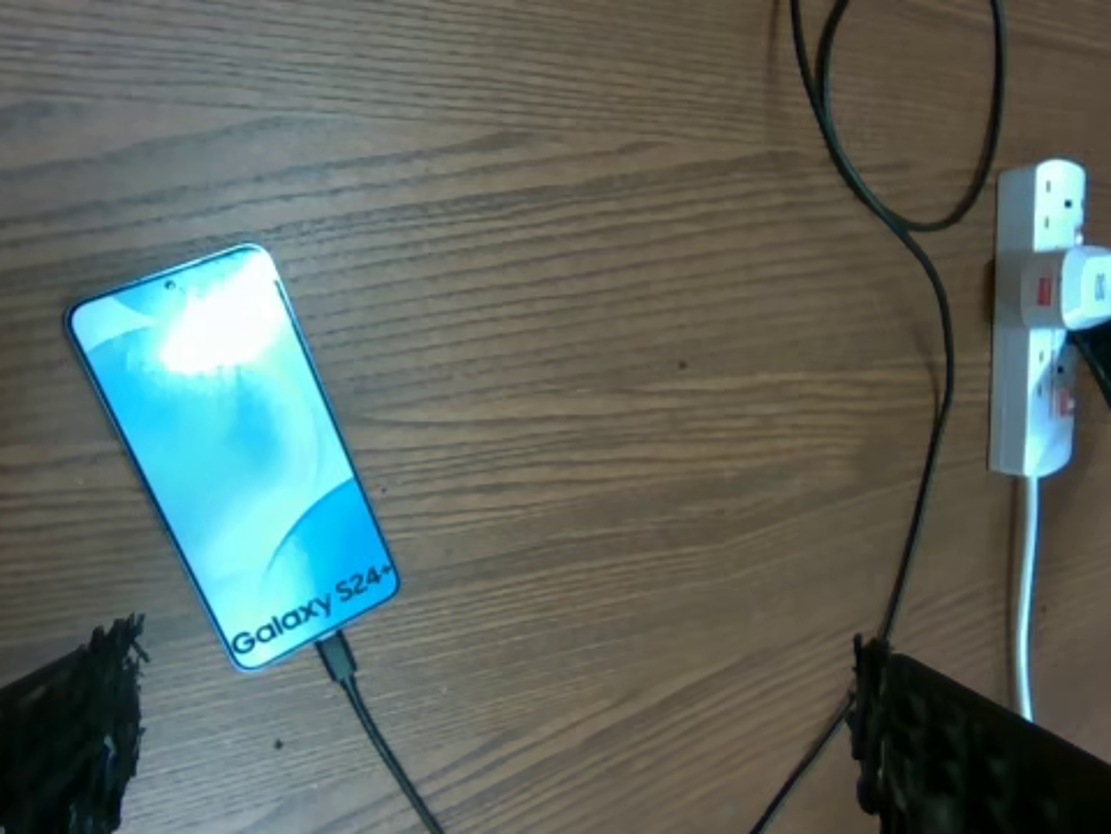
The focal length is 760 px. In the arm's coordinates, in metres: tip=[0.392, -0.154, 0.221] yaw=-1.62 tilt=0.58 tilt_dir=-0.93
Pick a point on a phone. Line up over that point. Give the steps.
Phone: pixel (190, 346)
Going straight down, the gripper lands at: (242, 452)
Offset right in the picture ≈ -0.018 m
Offset up in the picture ≈ 0.040 m
Picture right, in the arm's axes = (cos(yaw), sin(yaw)) = (cos(-1.62), sin(-1.62)) = (-0.049, -0.999)
Picture up, in the arm's axes = (-sin(yaw), cos(yaw)) = (0.999, -0.049)
Move = offset right · picture right + offset up · picture up = -0.018 · (-0.049, -0.999) + 0.040 · (0.999, -0.049) = (0.041, 0.016) m
Target = tip + move = (0.392, -0.154) + (0.041, 0.016) = (0.433, -0.138) m
Distance to move = √(0.041² + 0.016²) = 0.044 m
Already lined up (within 0.02 m)? 0.044 ≥ 0.02, so no
